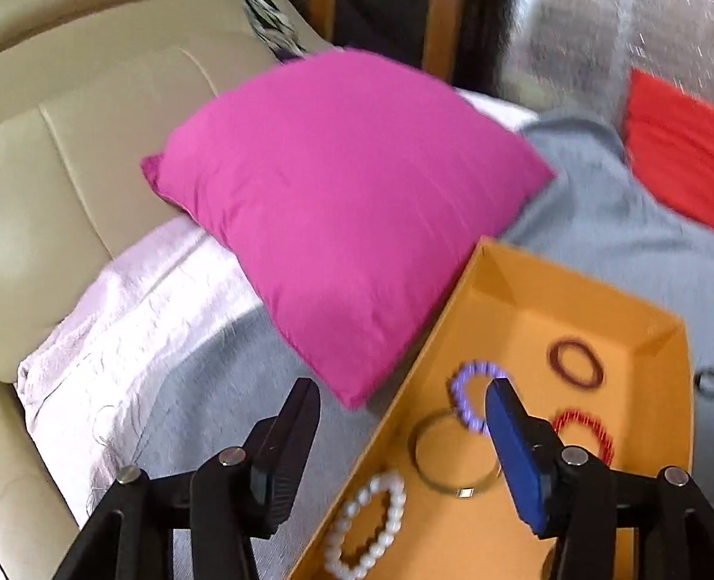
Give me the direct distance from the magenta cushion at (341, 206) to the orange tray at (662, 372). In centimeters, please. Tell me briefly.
It's about 29.8 cm.
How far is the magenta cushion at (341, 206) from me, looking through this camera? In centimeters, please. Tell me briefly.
Around 26.7 cm.
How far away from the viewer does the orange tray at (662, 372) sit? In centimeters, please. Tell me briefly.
21.7 cm, roughly.
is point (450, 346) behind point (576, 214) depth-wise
no
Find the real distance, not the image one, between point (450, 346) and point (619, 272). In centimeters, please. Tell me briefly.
approx 26.5 cm
